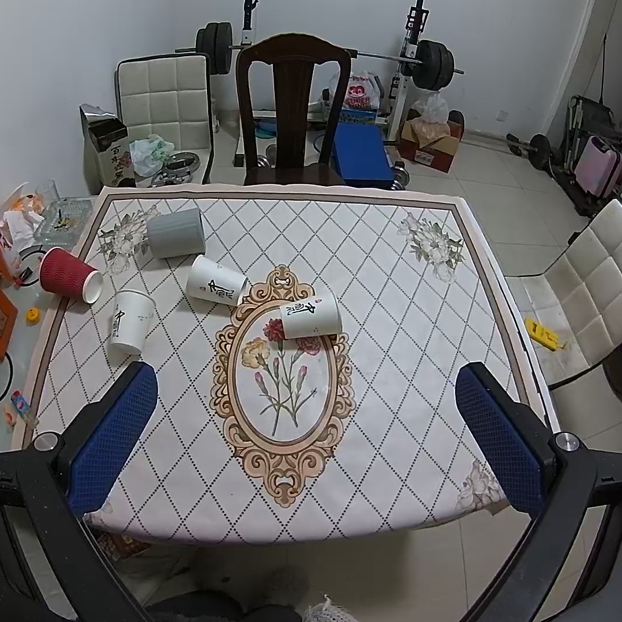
> If a tool must reach the red cup near (65,275) from the side not facing the grey cup near (171,236), is that right or left, from the camera's view?
Left
> Sorting detections by x ascending, would the white paper cup near (214,283) come before or after an object sitting exactly at the image centre?
Before
> To drag the red cup near (65,275) away from the white paper cup near (214,283), should I pull it leftward in the picture?
Yes
